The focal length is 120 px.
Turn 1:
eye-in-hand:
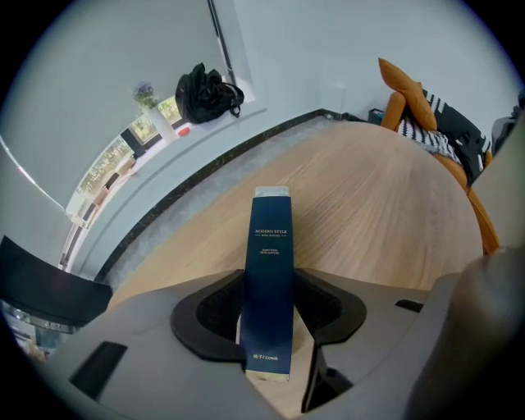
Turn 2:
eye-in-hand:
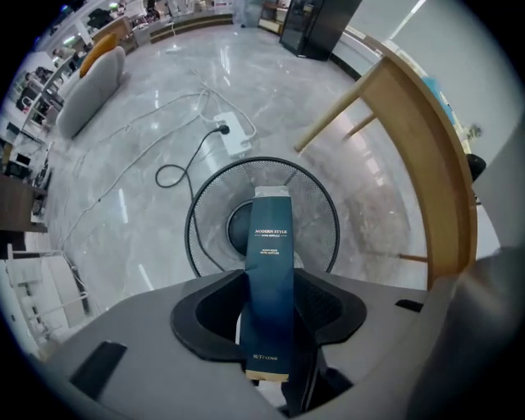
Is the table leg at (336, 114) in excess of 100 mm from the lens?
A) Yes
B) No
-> A)
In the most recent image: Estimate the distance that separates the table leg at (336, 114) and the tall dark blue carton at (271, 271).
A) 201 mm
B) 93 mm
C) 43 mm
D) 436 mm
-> D)
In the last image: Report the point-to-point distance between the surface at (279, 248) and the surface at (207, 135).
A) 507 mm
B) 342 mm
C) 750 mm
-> A)
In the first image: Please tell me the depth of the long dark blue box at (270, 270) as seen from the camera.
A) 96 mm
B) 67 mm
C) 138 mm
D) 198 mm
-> A)
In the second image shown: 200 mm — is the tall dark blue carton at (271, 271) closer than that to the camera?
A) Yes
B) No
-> A)
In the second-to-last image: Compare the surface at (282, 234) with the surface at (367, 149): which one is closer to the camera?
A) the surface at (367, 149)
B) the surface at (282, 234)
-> B)
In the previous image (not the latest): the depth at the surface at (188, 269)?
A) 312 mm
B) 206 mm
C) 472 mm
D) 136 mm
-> D)
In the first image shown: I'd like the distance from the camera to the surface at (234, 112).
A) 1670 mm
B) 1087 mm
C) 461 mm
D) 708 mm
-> D)
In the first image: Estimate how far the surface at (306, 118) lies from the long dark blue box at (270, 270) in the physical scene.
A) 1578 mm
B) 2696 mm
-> A)
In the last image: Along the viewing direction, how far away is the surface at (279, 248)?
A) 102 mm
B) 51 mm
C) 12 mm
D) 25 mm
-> A)
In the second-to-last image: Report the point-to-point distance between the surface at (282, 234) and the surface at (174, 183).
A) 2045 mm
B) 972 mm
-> B)
